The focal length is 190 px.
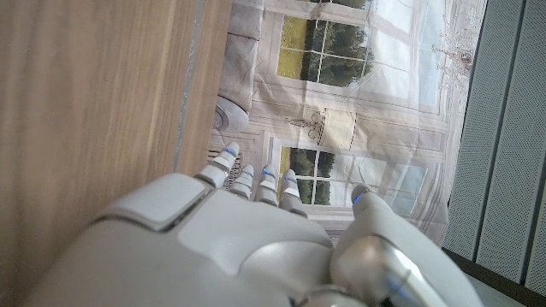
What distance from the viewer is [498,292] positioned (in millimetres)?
942

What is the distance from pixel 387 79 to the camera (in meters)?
0.564

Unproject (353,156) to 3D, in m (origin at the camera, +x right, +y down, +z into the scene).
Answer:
(0.264, 0.009, 0.613)

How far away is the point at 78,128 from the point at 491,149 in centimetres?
166.4

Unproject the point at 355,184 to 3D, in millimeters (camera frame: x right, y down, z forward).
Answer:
(281, 97, 636)

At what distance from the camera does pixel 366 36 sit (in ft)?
1.780

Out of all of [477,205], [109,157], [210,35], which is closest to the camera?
[109,157]

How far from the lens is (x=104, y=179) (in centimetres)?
13.7

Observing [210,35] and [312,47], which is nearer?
[210,35]

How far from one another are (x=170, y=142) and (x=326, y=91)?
1.509ft

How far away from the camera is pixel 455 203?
1183 mm

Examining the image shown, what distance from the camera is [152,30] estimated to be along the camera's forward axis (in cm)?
17.0

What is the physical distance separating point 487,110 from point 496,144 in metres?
0.194

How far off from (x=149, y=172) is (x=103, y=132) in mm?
81

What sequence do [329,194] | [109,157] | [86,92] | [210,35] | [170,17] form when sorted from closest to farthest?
[86,92], [109,157], [170,17], [210,35], [329,194]

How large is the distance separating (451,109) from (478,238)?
94.6cm

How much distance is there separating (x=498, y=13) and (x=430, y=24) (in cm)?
96.7

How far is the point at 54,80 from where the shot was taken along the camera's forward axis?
0.307ft

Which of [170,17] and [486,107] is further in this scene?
[486,107]

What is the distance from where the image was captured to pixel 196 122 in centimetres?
35.8

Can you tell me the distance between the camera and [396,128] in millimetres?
586

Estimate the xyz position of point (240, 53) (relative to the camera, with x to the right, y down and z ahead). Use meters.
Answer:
(-0.091, -0.258, 0.545)

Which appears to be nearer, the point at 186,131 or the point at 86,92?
the point at 86,92
